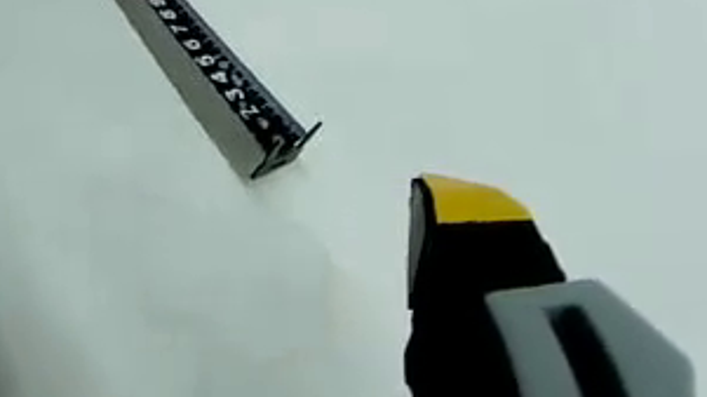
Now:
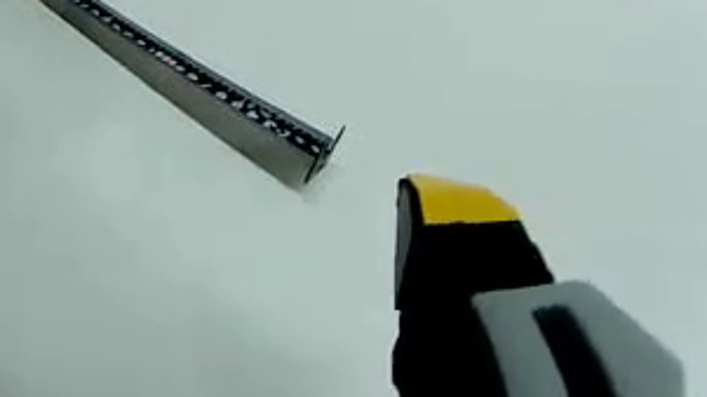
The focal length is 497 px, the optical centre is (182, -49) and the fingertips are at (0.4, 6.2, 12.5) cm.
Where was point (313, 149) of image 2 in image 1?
[277, 139]
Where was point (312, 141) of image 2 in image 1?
[281, 128]
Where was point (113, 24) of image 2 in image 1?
out of view
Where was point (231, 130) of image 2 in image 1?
[194, 92]
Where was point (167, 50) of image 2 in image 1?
out of view
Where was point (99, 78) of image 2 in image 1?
out of view
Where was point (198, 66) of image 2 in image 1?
[183, 4]
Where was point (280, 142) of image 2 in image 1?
[242, 122]
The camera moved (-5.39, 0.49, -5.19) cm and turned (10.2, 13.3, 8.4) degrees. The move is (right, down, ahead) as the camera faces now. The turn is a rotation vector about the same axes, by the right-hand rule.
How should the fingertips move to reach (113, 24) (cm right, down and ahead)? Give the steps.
Same point in image 1: out of view, so can't triangulate
Depth: about 29.7 cm
Right of the camera = (x - centre x) * depth / focal length = (113 - 182) * 29.7 / 497 = -4.1 cm
Down from the camera = (y - centre y) * depth / focal length = (24 - (-49)) * 29.7 / 497 = 4.4 cm
From the fingertips = (right, down, depth) - fingertips = (-4.1, 4.4, 29.7) - (0.4, 6.2, 12.5) = (-4.5, -1.8, 17.2) cm
Would the fingertips close on that exact spot? no
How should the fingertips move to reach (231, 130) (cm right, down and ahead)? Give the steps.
Same point in image 1: (194, 92)
Lens distortion: small
With the camera's turn undone = (194, 92) rotated by (-10.2, -13.3, -8.4) degrees = (103, 203)
Parallax in x = 103 - 231 = -128 px
Pixels from centre = 103 - 182 = -79 px
Depth = (focal length * move right - pixels from centre * move ahead) / parallax = (497 * (-5.39) - (-79) * (-5.19)) / (-128) = (-2678.83 - 410.01) / (-128) = -3088.84 / (-128) = 24.1 cm
Right of the camera: about 2.5 cm
Down from the camera: about 9.1 cm
From the fingertips = (right, down, depth) - fingertips = (2.5, 9.1, 24.1) - (0.4, 6.2, 12.5) = (2.1, 2.9, 11.6) cm
Would the fingertips close on that exact spot? no
